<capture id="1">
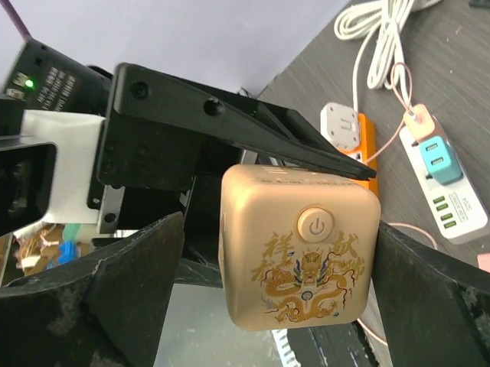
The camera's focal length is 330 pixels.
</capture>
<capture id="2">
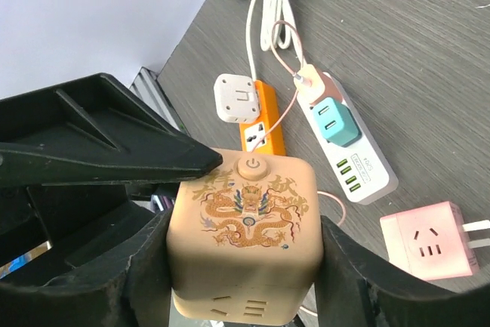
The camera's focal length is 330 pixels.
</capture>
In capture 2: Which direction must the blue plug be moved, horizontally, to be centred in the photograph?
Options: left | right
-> left
